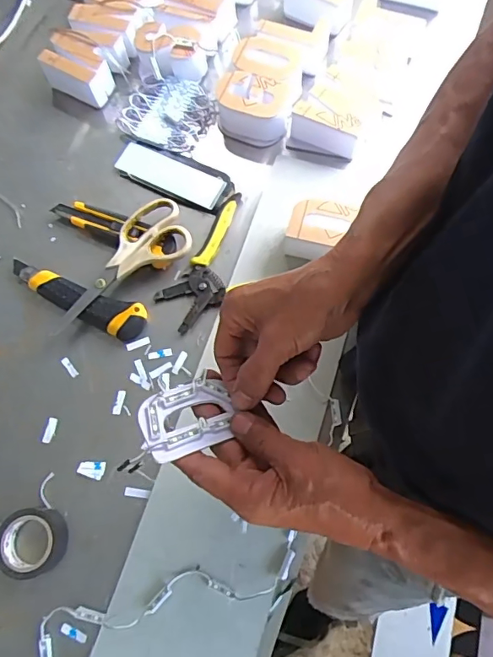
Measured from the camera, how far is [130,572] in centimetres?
45.8

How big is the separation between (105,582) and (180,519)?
86 mm

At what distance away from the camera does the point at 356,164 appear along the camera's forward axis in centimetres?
58.5

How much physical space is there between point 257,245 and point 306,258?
0.059m

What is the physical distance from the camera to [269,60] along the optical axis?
23.19 inches

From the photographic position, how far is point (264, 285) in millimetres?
343

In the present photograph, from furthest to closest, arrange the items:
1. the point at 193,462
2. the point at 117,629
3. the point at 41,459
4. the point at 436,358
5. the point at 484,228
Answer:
the point at 41,459, the point at 117,629, the point at 193,462, the point at 436,358, the point at 484,228

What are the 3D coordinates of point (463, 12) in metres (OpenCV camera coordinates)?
(0.298, -0.436, 0.661)

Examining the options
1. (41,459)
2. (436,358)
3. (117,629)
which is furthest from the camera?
(41,459)

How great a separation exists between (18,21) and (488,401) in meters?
0.762

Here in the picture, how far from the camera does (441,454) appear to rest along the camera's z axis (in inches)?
12.24

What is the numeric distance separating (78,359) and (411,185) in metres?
0.373

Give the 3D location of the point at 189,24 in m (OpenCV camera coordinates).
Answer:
(-0.071, -0.380, 0.607)

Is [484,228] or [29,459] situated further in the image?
[29,459]

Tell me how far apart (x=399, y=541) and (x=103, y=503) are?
11.65 inches

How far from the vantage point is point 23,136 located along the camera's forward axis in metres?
0.635

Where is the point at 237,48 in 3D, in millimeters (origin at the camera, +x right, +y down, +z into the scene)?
(-11, -346, 600)

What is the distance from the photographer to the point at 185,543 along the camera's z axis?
46.5 cm

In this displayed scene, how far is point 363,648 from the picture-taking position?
3.560ft

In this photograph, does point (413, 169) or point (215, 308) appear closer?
point (413, 169)

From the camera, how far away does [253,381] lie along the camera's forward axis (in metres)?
0.348

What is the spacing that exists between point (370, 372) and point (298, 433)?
5.61 inches

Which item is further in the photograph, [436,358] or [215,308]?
[215,308]
